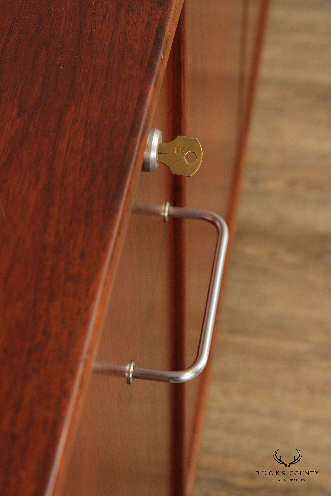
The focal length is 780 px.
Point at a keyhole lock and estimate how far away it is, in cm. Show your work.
Pixel: (172, 154)
Edges: (145, 150), (202, 158)
Span in the image = √((202 − 145)² + (158 − 150)²) = 58 px
Physical span ≈ 2.7 cm
Depth = focal length × physical span / span in the image = 780 × 2.7 / 58 = 36.3 cm
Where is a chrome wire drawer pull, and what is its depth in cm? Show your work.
Pixel: (208, 309)
Edges: (159, 381), (219, 216)
Span in the image = √((219 − 159)² + (381 − 216)²) = 176 px
Physical span ≈ 8.9 cm
Depth = focal length × physical span / span in the image = 780 × 8.9 / 176 = 39.4 cm
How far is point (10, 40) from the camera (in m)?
0.336
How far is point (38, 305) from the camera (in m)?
0.293
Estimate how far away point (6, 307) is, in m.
0.293
